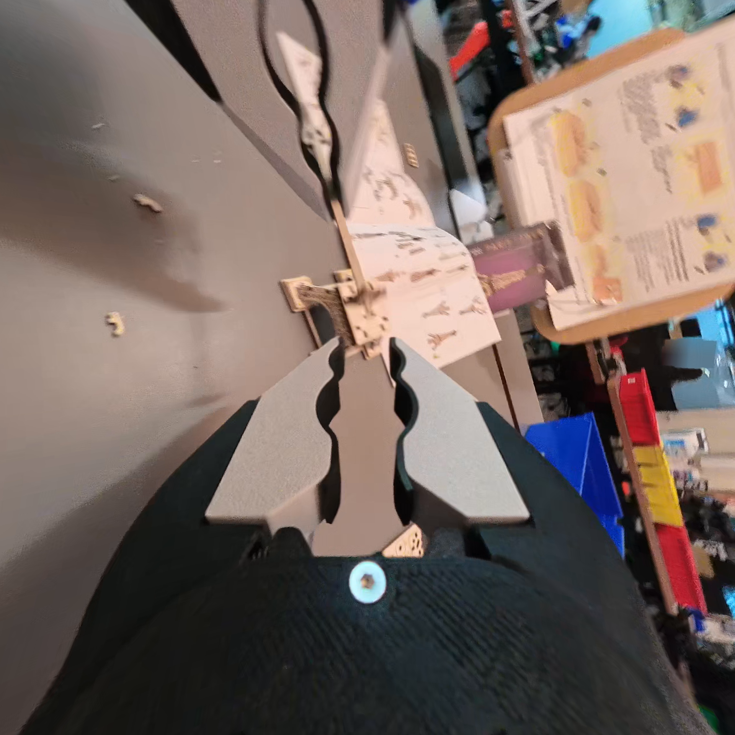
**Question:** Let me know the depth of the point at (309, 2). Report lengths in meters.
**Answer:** 0.09 m

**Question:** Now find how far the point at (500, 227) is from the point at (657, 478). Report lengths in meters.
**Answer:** 1.43 m

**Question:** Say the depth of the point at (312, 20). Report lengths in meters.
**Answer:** 0.10 m

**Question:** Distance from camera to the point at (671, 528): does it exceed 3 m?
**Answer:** No

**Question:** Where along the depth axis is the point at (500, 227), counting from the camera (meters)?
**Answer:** 1.54 m

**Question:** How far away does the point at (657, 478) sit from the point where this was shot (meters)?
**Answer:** 1.48 m

